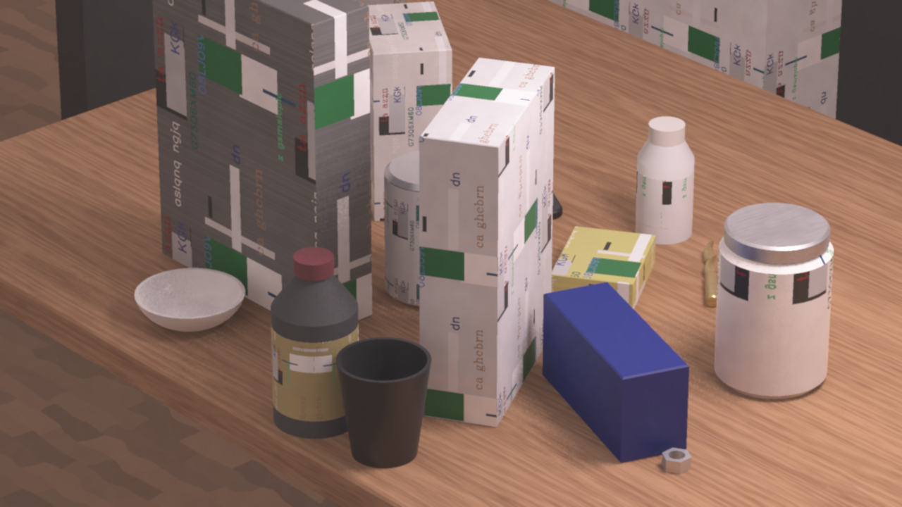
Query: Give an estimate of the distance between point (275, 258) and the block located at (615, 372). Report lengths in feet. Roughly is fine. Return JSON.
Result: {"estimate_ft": 1}
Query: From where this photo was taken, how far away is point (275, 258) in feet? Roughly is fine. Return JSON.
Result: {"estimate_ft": 9}
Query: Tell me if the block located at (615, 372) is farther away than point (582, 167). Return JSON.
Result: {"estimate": false}
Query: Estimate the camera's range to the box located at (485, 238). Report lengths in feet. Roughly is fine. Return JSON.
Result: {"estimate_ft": 9}
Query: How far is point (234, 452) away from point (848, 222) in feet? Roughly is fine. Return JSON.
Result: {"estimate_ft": 4}
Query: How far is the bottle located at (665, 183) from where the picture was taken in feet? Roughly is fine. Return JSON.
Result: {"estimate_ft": 10}
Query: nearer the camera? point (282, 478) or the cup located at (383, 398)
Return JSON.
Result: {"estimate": "cup located at (383, 398)"}
